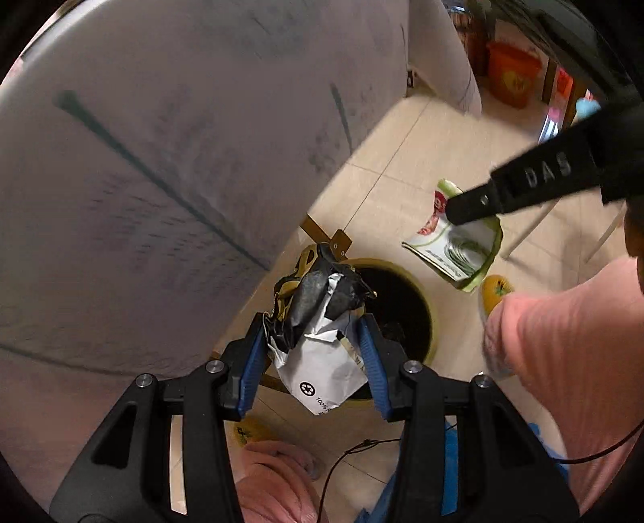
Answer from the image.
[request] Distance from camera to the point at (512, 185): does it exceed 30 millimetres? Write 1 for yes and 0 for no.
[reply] 1
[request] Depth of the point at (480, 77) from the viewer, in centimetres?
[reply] I'd say 93 centimetres.
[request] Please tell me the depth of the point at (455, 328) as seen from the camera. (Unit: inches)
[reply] Close to 24 inches.
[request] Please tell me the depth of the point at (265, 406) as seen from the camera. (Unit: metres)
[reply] Somewhere near 0.64 metres.
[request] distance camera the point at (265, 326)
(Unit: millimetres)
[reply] I'd say 111 millimetres.
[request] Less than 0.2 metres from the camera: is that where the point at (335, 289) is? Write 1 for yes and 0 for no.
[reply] 1
